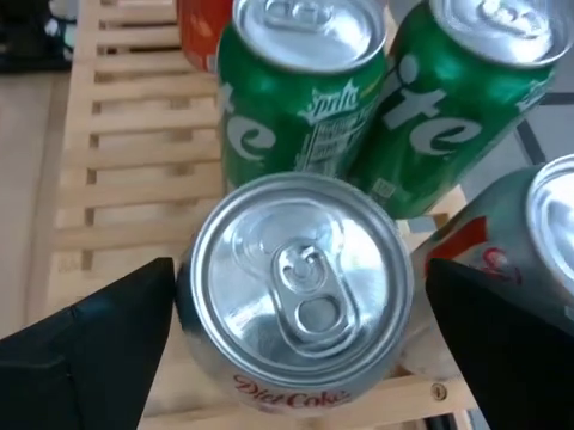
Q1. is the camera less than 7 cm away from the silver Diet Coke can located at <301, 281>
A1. No.

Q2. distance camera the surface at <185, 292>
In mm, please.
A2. 97 mm.

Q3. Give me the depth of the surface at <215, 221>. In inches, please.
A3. 4.0 in.

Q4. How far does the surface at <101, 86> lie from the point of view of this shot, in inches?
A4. 10.3 in.

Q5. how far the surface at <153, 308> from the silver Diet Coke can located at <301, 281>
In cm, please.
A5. 3.6 cm.

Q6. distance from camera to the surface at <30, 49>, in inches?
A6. 17.3 in.

